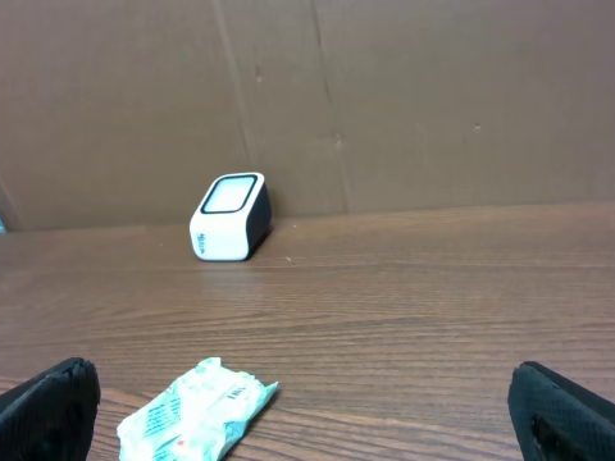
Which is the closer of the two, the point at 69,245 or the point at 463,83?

Looks like the point at 463,83.

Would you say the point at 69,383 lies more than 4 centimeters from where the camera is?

Yes

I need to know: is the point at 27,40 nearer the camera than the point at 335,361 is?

No

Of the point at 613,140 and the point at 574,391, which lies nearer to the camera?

The point at 574,391 is nearer.

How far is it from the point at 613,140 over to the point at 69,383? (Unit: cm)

roughly 62.1 centimeters

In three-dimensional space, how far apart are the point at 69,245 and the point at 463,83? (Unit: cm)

That's roughly 72.0 centimeters.

